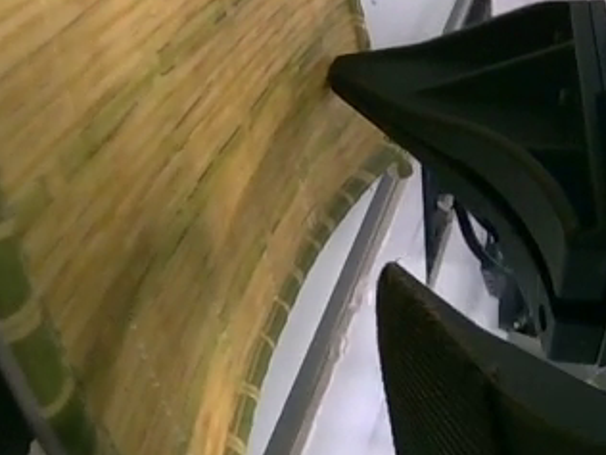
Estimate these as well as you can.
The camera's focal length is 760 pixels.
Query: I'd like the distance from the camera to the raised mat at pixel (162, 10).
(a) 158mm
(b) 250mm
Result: (a) 158mm
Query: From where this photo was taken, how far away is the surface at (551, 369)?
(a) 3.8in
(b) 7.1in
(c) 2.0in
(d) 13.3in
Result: (a) 3.8in
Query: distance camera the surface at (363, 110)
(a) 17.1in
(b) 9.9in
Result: (b) 9.9in
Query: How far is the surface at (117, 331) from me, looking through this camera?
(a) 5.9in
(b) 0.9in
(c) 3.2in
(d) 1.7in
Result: (a) 5.9in
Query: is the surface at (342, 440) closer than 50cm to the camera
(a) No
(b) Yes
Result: (b) Yes
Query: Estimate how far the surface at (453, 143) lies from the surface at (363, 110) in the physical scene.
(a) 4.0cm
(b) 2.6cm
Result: (a) 4.0cm
